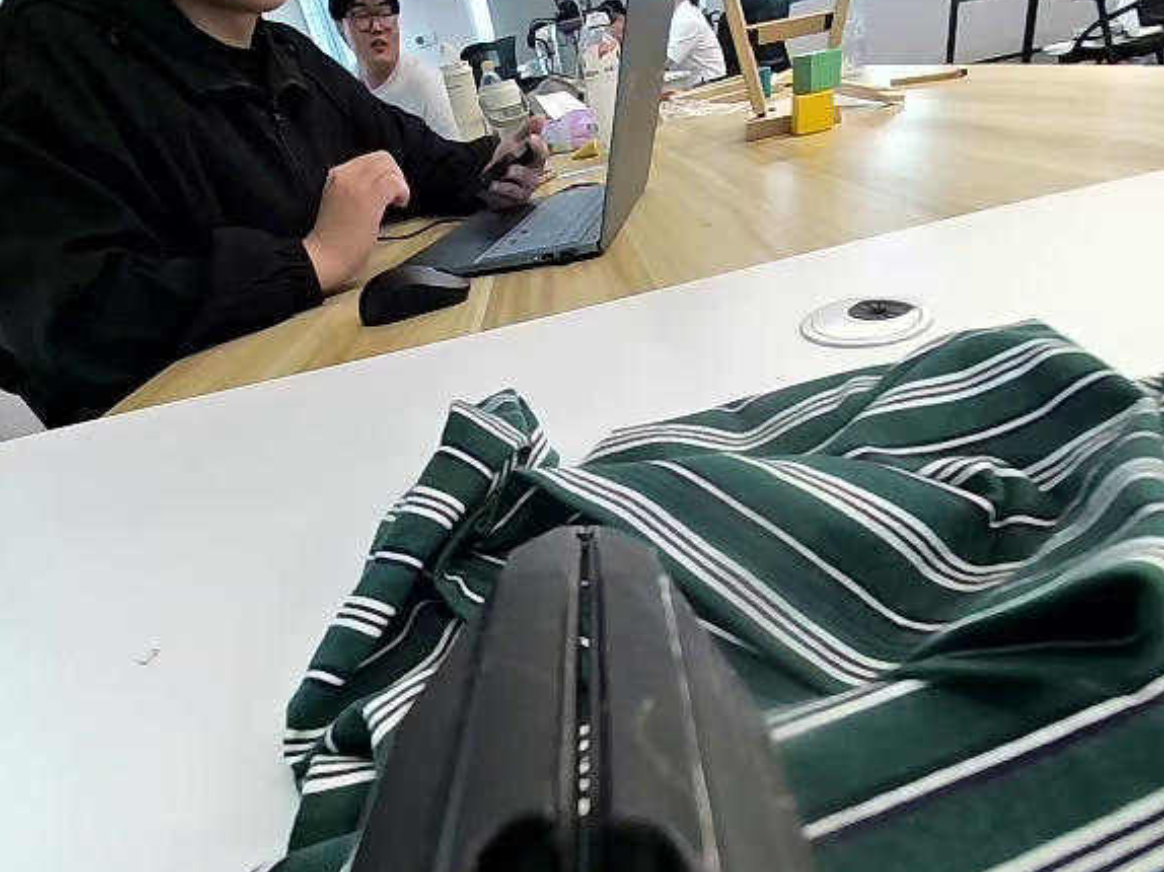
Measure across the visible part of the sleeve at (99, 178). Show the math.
True span ~ 33.3 cm
Edges: (18, 14), (185, 353)
Span in pixels = sqrt((185 - 18)**2 + (353 - 14)**2) = 378 px
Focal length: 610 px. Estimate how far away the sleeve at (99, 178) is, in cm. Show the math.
Depth = focal length * true span / span in pixels = 610 * 33.3 / 378 = 53.7 cm
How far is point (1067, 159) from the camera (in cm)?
44.9
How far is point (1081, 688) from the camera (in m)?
0.118
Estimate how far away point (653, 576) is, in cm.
7.8
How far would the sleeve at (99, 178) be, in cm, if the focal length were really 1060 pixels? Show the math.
Depth = focal length * true span / span in pixels = 1060 * 33.3 / 378 = 93.4 cm
